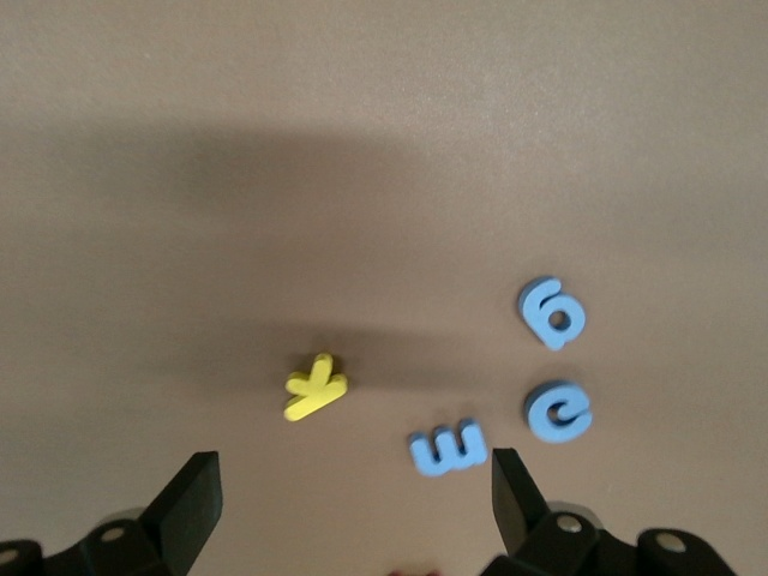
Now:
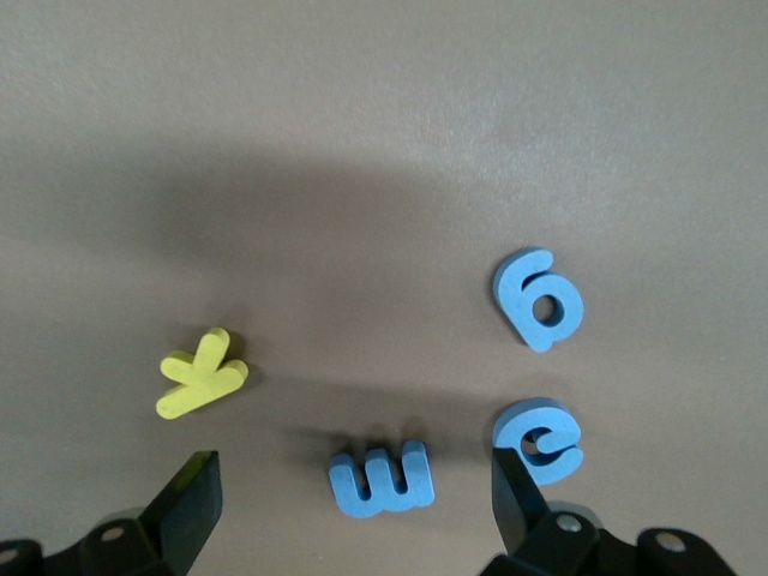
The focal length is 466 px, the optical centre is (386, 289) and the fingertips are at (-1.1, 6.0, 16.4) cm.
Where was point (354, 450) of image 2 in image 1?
[426, 429]
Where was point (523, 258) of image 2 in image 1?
[539, 286]
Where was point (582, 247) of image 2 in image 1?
[582, 271]
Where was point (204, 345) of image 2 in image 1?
[316, 367]
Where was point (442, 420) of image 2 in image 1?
[487, 402]
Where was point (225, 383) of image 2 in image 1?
[333, 392]
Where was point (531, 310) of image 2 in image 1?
[547, 322]
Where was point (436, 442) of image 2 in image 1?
[484, 417]
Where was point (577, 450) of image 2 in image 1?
[587, 415]
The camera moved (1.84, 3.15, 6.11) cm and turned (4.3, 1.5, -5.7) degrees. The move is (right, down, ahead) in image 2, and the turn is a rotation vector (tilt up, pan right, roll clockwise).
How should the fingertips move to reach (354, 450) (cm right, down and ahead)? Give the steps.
In image 1: (426, 429)
Lens distortion: small
Without the rotation = (426, 429) rotated by (-4.3, -1.5, 5.7) degrees = (398, 471)
Shift in x = 398 - 354 = 44 px
Pixels from centre = 398 - 386 = 12 px
Depth = (focal length * move right - pixels from centre * move ahead) / shift = (466 * 1.84 - 12 * 6.11) / 44 = (857.44 - 73.32) / 44 = 784.12 / 44 = 17.8 cm
Right of the camera = (x - centre x) * depth / focal length = (354 - 386) * 17.8 / 466 = -1.2 cm
Down from the camera = (y - centre y) * depth / focal length = (450 - 289) * 17.8 / 466 = 6.1 cm
From the fingertips = (right, down, depth) - fingertips = (-1.2, 6.1, 17.8) - (-1.1, 6.0, 16.4) = (-0.1, 0.1, 1.4) cm
Would closing now pinch that exact spot? maybe
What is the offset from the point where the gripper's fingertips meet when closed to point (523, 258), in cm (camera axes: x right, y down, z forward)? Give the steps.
In image 1: (539, 286)
Lens distortion: small
Without the rotation = (539, 286) rotated by (-4.3, -1.5, 5.7) degrees = (524, 335)
Shift in y = 335 - 258 = 77 px
Pixels from centre = 335 - 289 = 46 px
Depth = (focal length * move down - pixels from centre * move ahead) / shift = (466 * 3.15 - 46 * 6.11) / 77 = (1467.9 - 281.06) / 77 = 1186.84 / 77 = 15.4 cm
Right of the camera = (x - centre x) * depth / focal length = (523 - 386) * 15.4 / 466 = 4.5 cm
Down from the camera = (y - centre y) * depth / focal length = (258 - 289) * 15.4 / 466 = -1.0 cm
From the fingertips = (right, down, depth) - fingertips = (4.5, -1.0, 15.4) - (-1.1, 6.0, 16.4) = (5.6, -7.0, -1.0) cm
Would closing now pinch that exact spot? no
